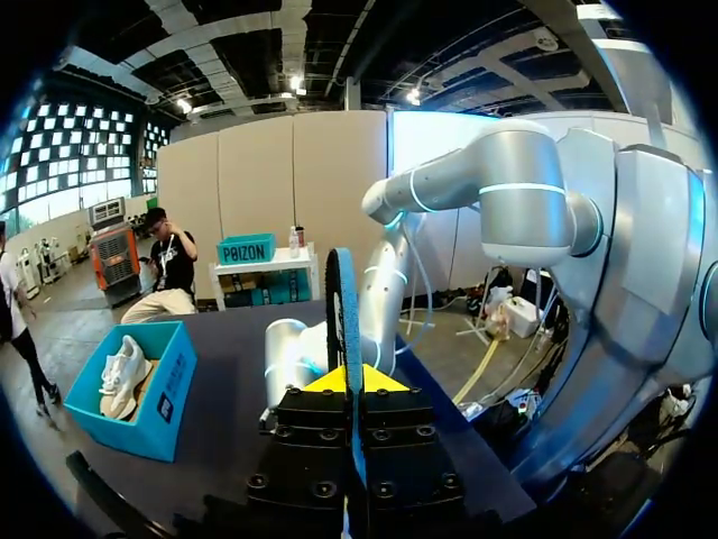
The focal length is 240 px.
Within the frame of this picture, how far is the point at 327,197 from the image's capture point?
1977 millimetres

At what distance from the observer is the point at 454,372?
1.52 m

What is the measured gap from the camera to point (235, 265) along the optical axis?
1.52m

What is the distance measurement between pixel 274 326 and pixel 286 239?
177.7 centimetres

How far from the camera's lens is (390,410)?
0.07 meters

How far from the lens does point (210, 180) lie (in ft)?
6.00

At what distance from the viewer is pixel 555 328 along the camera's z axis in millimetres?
1636

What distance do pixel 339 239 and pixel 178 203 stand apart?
171.6 centimetres

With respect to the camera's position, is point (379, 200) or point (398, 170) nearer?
point (379, 200)

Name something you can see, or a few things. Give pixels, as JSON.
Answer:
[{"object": "shoebox", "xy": [168, 400]}]

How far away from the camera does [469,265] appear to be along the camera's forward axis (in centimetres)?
250.4

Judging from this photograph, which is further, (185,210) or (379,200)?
(185,210)

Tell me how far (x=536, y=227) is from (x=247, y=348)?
0.76 metres

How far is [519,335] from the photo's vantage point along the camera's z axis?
180.0 cm

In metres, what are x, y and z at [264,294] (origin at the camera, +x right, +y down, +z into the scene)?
(-0.699, 0.148, 1.695)

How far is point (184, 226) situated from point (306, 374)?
236.1cm

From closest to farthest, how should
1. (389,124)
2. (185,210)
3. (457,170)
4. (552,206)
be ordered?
(552,206)
(457,170)
(389,124)
(185,210)

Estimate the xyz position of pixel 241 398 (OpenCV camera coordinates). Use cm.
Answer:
(-28.0, 29.9, 47.3)
